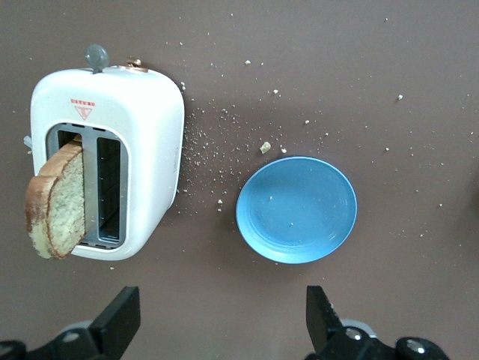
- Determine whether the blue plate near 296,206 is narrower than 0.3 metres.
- yes
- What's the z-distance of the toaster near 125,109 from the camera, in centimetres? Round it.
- Depth: 29 centimetres.
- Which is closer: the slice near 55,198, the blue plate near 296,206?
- Pretty sure it's the slice.
